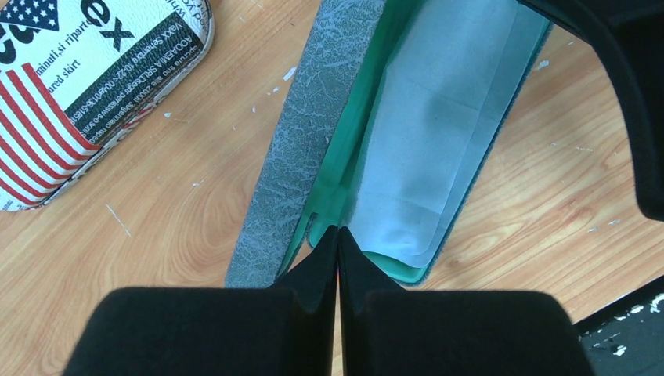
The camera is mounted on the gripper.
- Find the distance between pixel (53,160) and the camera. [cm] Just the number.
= 15.9
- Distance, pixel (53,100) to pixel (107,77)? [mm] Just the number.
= 27
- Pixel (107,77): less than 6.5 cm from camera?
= no
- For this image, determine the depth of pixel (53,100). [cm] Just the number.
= 14.6
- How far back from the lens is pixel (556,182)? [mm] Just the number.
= 178
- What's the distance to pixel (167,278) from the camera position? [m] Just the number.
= 0.205
